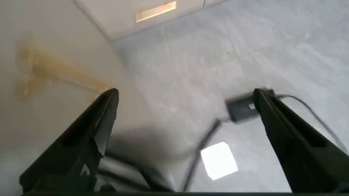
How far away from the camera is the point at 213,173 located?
2.470 ft

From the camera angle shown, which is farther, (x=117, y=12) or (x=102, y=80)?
(x=102, y=80)

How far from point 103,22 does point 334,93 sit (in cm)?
98.7

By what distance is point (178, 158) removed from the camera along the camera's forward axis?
0.763 metres

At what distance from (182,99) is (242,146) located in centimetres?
32.6

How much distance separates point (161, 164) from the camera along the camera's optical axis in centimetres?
76.2

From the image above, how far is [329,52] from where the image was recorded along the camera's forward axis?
79.2 cm

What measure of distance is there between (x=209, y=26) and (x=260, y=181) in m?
0.720

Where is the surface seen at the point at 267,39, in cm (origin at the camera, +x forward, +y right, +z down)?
(81.0, 42.8, -26.3)

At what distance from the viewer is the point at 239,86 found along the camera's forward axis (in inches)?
31.07

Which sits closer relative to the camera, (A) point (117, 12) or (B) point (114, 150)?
(A) point (117, 12)

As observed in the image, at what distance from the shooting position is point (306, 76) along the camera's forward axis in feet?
2.575

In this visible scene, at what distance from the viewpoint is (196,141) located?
76.8cm

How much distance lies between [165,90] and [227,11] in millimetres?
478

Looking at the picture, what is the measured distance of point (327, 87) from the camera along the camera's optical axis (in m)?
0.776

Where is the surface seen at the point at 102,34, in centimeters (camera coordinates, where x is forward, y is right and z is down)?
(67.8, -27.3, -24.0)
